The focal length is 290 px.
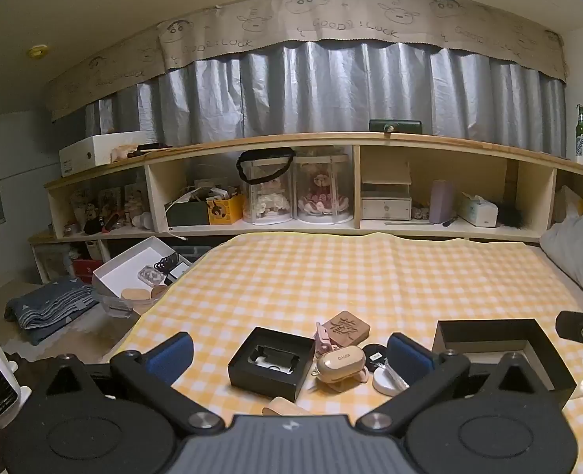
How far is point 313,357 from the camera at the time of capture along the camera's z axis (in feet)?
1.356

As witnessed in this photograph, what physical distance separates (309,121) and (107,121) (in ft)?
3.407

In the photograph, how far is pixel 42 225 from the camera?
1.289 m

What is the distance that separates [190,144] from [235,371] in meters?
1.069

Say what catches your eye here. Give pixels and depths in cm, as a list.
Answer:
- large black box (505, 343): 37.4 cm

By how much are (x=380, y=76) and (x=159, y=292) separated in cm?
107.7

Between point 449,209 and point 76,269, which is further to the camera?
point 76,269

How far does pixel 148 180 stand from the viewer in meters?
0.927

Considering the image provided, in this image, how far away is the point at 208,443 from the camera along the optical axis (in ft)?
0.155

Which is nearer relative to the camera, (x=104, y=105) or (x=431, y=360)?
(x=431, y=360)

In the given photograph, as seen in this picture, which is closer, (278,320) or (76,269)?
(278,320)

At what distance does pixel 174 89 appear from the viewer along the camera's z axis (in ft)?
3.607

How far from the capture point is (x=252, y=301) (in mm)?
571

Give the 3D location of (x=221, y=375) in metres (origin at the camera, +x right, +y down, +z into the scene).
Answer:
(-0.106, 0.205, 0.392)

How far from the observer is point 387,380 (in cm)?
35.8

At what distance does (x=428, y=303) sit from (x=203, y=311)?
458mm

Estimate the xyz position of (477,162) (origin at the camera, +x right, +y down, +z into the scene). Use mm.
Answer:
(707, -300, 921)

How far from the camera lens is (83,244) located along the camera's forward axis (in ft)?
3.662
